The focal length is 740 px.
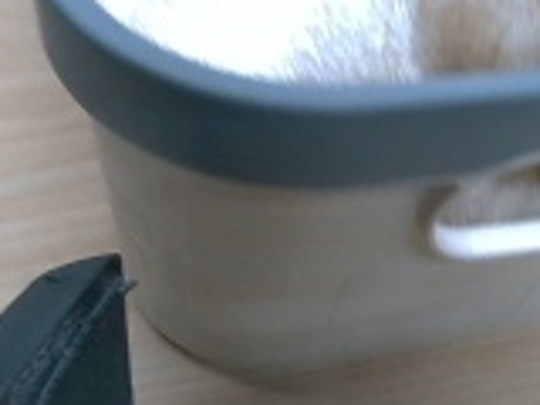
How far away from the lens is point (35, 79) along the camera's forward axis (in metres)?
0.214

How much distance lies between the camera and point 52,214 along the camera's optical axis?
0.186 metres

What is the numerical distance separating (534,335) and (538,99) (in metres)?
0.098

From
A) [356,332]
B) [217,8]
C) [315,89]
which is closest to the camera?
[315,89]

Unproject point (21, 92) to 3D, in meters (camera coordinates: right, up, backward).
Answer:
(-0.069, 0.030, -0.210)

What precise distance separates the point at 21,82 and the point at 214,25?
0.119m

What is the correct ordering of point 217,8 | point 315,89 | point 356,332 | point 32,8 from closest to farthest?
point 315,89 → point 217,8 → point 356,332 → point 32,8

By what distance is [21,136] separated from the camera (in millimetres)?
201

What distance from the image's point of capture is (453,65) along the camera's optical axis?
11.5 centimetres

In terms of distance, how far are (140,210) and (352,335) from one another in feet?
0.190

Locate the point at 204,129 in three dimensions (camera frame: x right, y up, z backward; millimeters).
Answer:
(-8, 9, -92)

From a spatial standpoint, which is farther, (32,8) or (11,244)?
(32,8)

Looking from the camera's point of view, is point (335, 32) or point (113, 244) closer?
point (335, 32)

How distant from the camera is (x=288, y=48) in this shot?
10.9 centimetres

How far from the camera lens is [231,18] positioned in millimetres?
113

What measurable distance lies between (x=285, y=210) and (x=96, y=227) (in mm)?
89

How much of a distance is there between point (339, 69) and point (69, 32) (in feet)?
0.125

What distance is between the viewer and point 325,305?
13.8 cm

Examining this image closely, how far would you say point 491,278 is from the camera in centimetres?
13.9

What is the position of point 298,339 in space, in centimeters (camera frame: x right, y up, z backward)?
(0.6, -2.8, -15.0)

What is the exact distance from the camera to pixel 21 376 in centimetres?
7.0

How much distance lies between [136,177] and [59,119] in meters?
0.104
